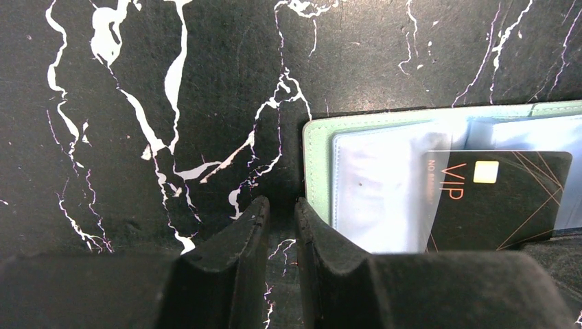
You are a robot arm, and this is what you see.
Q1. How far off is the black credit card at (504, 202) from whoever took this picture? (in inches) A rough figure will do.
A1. About 5 inches.

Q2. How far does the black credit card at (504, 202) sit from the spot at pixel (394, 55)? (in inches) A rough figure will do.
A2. About 3 inches.

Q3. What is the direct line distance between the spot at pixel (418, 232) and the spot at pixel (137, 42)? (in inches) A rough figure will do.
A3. About 6 inches.

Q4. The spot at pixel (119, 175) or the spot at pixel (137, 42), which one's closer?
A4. The spot at pixel (137, 42).

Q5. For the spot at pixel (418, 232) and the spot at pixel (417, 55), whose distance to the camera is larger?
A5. The spot at pixel (418, 232).

